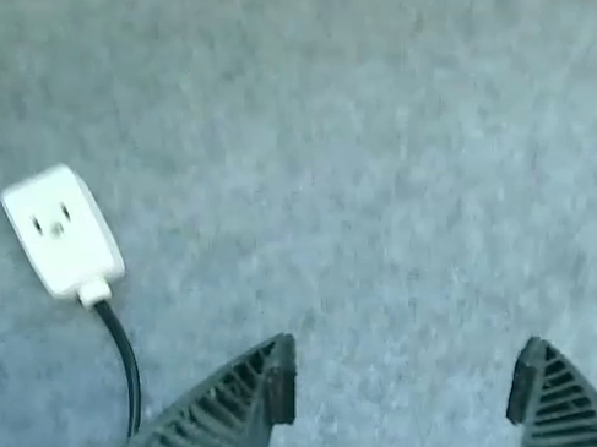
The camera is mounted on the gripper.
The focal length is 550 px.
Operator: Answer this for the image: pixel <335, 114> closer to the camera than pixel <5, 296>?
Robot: nope
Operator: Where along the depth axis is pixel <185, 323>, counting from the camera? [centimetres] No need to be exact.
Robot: 24 centimetres
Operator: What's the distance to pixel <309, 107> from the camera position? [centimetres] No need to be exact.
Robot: 28 centimetres
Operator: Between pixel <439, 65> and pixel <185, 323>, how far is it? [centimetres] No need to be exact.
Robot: 18 centimetres
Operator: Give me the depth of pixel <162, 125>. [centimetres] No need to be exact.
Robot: 28 centimetres
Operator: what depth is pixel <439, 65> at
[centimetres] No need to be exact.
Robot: 29 centimetres
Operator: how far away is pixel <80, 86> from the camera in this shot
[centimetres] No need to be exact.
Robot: 29 centimetres
